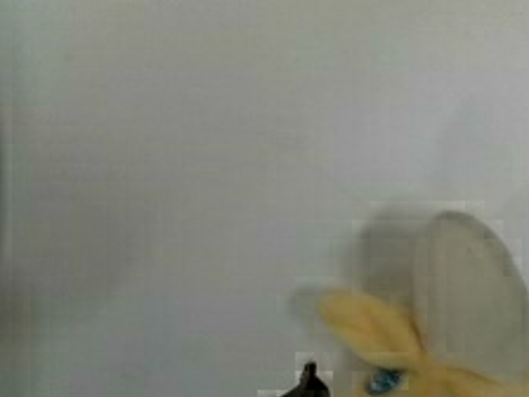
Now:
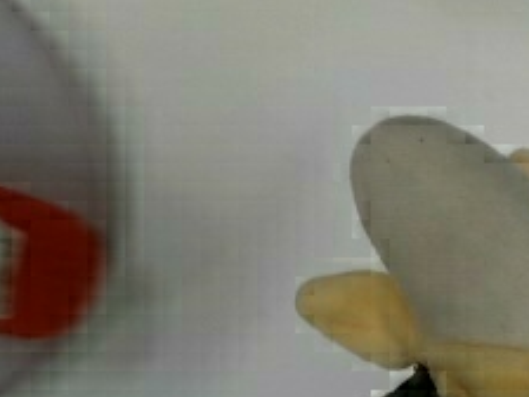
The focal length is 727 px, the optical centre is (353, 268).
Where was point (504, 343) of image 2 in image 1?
moved
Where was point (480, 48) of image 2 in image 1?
out of view
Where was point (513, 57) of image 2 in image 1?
out of view
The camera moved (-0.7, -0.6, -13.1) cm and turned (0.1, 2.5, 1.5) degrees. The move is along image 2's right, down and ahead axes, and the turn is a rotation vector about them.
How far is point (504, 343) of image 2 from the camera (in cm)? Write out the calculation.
Same point in image 1: it moved, so can't triangulate
Depth by eye ≈ 16.2 cm
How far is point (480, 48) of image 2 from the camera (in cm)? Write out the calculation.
Same point in image 1: out of view, so can't triangulate
Depth by eye ≈ 39.5 cm
